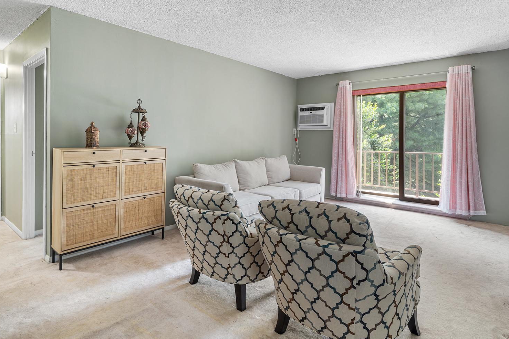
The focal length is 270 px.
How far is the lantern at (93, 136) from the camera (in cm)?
277.0
